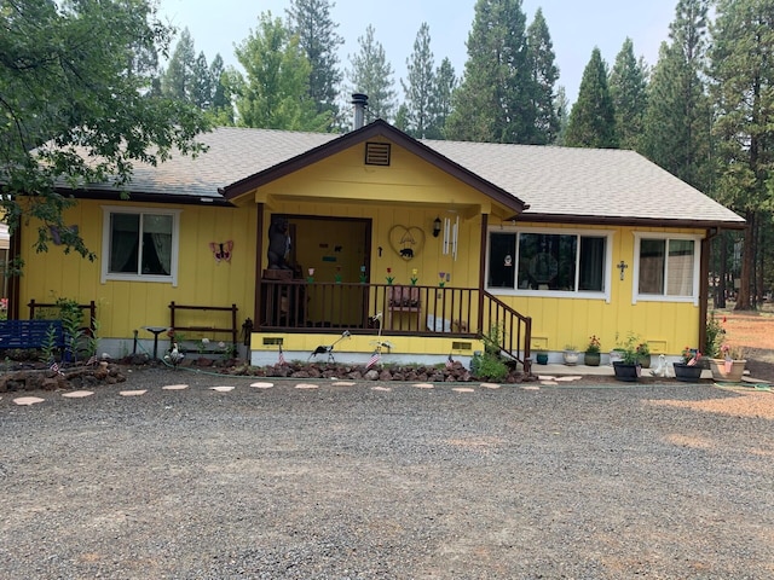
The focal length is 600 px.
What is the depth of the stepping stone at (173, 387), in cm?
740.6
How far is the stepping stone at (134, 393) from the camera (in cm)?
694.9
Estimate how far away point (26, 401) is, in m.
6.355
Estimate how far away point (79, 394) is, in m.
6.748
